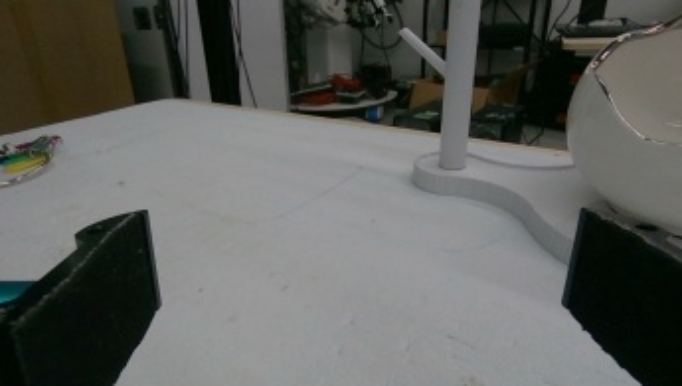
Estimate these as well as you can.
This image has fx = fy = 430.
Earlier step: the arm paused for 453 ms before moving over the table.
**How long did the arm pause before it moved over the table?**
The arm paused for 453 ms.

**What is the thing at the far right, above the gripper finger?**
A rounded white vessel with a shiny metallic rim

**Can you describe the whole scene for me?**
Two dark gripper fingers reach over a mostly bare white tabletop with a few faint marks. A white stand and a rounded white vessel are on the right, and some small colourful items sit at the left edge. Behind the table is a cluttered room with equipment, cables and a large brown panel.

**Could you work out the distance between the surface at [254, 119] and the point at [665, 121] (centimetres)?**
~41.9 centimetres

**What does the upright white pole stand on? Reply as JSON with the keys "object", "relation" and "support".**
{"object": "upright white pole", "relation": "on", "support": "white base with a curved edge"}

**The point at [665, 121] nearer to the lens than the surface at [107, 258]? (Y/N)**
N

